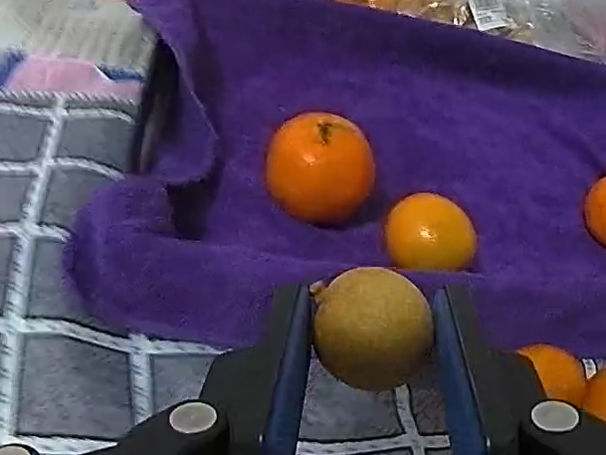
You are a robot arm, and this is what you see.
<question>Suppose a camera move to centre the purple-towel-lined tray @ (x=480, y=92) is too small. Which side of centre will the purple-towel-lined tray @ (x=480, y=92) still be on, left or right?</question>
<answer>Right</answer>
<question>In a horizontally flipped print of this photo, which half, right or left, should you tell a friend to check for the part of the purple-towel-lined tray @ (x=480, y=92)?</question>
<answer>Left</answer>
